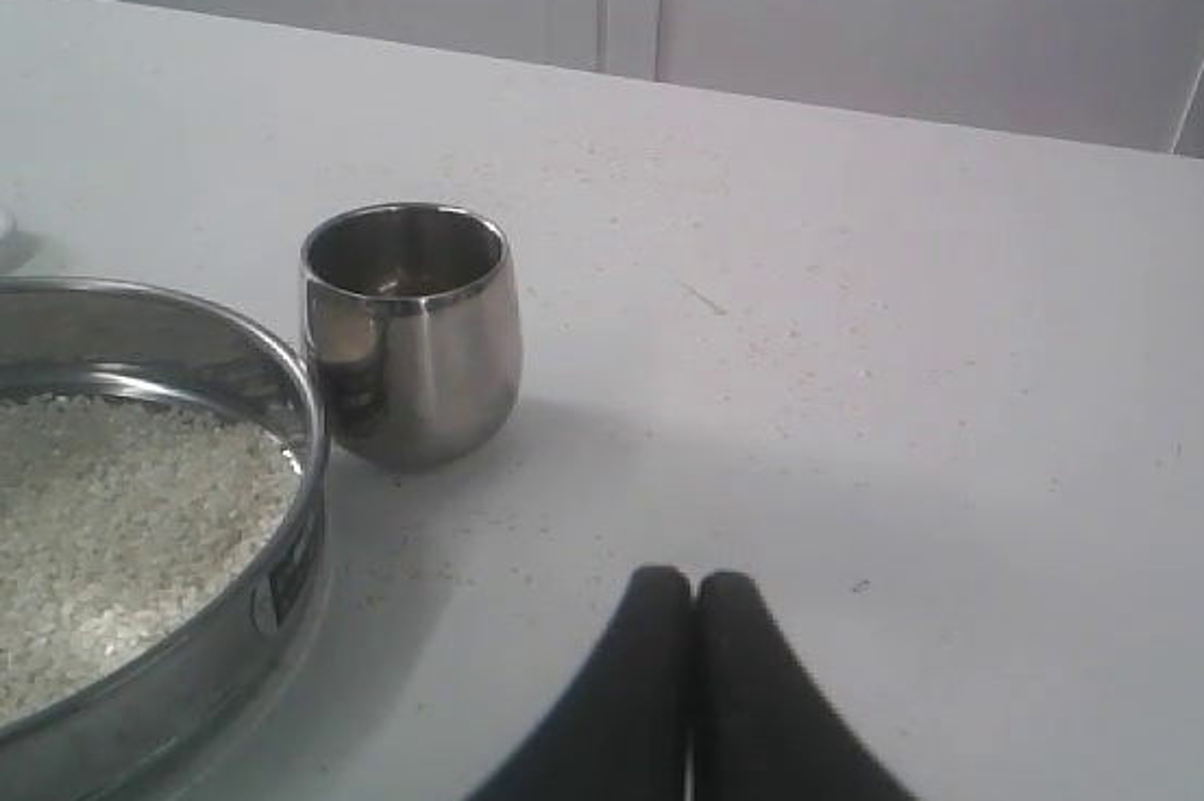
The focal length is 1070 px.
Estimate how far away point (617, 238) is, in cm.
56.9
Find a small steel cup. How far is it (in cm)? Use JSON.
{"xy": [408, 316], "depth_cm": 35.4}
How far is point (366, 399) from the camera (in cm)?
37.1
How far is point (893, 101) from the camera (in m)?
1.065
